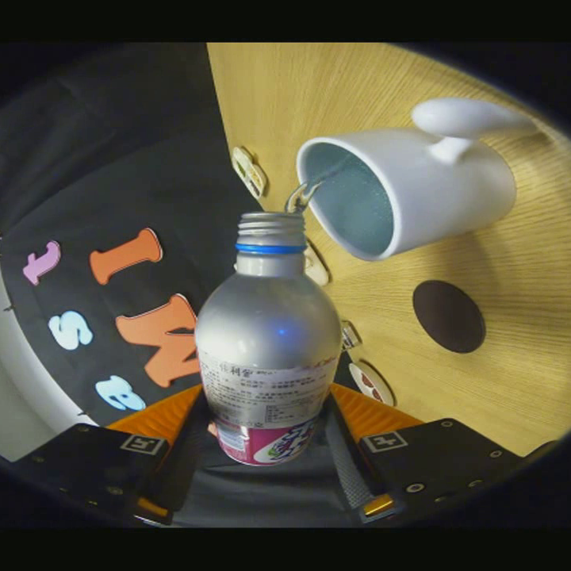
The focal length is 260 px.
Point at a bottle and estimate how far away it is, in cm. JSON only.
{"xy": [269, 323], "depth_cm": 9.2}
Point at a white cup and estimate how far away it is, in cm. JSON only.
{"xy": [420, 189], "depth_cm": 8.9}
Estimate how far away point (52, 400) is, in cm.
102.5
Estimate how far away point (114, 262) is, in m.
0.81
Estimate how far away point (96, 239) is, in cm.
78.5
